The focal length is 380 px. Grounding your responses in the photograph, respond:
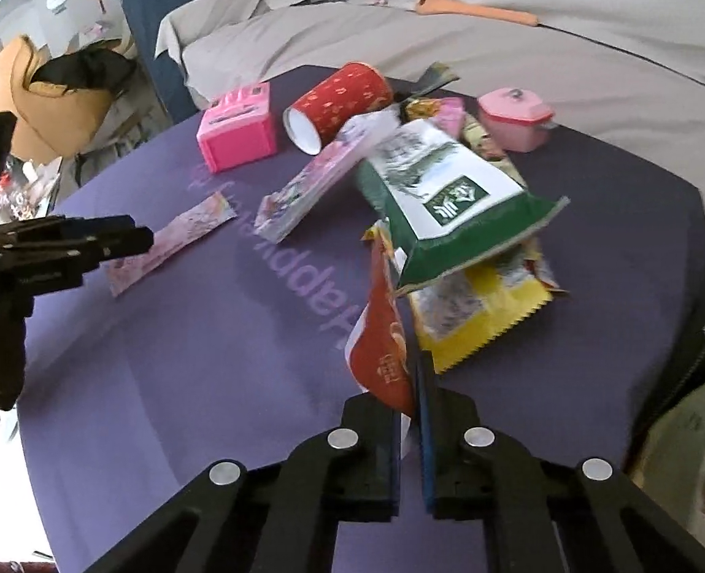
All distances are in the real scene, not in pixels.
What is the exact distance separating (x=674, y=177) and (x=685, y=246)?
9.5 cm

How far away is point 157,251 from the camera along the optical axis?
0.867 feet

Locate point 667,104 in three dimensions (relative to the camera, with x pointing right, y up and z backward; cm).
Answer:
(44.5, 26.4, -35.8)

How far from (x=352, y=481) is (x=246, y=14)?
2.08 m

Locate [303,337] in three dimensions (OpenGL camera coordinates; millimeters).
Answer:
(-27, -27, -202)

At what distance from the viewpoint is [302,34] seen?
35.59 inches

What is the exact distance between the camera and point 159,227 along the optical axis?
11.94 inches

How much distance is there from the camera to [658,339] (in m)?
0.15

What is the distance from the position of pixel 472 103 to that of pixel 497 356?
11.80 inches

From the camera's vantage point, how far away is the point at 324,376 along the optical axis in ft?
0.60

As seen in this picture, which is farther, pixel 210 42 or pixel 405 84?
pixel 210 42

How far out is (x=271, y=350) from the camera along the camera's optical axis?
0.20 metres

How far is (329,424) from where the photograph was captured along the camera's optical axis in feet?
0.55

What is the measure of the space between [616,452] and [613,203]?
18.2cm

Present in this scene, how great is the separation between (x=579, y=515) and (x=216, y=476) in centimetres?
7.4

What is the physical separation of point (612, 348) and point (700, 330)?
148 mm

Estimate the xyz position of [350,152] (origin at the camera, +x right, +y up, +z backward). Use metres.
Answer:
(-0.003, 0.081, -0.220)

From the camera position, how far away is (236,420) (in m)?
0.17

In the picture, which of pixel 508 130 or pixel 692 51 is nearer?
pixel 508 130

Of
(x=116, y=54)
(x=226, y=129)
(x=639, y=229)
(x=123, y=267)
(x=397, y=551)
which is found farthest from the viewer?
(x=116, y=54)

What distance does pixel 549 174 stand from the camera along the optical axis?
10.12 inches

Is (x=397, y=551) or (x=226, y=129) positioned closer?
(x=397, y=551)

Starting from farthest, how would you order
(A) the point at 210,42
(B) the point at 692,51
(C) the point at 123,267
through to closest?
(A) the point at 210,42
(B) the point at 692,51
(C) the point at 123,267
